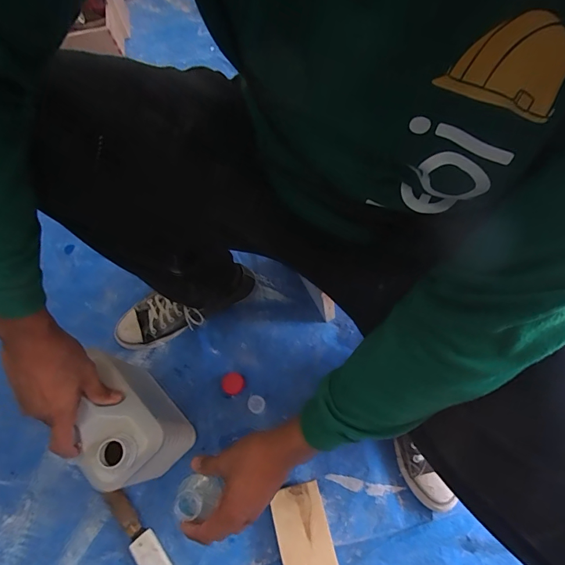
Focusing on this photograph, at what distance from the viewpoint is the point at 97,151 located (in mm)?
391

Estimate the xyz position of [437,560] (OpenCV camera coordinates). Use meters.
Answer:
(0.233, 0.415, 0.583)

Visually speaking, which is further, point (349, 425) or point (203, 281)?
point (203, 281)

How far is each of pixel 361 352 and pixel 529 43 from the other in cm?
27.0

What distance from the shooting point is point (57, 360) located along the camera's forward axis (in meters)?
0.435

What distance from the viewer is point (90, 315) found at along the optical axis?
0.782m

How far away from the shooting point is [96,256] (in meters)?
0.831

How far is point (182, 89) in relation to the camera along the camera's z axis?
41.6cm

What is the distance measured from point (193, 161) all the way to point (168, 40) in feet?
2.837

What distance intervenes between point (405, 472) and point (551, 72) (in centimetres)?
59.8

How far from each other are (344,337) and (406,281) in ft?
1.117

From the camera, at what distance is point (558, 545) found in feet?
0.803

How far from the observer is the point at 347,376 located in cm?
38.3

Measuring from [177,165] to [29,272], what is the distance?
0.185 m

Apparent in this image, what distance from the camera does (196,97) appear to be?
0.417 meters

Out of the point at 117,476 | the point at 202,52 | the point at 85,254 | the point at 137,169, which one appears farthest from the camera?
the point at 202,52

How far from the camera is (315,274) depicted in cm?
45.4

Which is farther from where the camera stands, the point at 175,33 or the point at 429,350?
the point at 175,33

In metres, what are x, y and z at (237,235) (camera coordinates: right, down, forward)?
(-0.052, -0.054, 0.447)

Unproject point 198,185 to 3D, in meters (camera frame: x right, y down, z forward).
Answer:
(-0.094, -0.109, 0.435)

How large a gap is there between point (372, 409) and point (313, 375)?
36.8 cm

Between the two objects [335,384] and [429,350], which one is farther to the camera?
[335,384]

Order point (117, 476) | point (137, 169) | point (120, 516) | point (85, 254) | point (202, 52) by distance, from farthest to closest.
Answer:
point (202, 52)
point (85, 254)
point (120, 516)
point (117, 476)
point (137, 169)
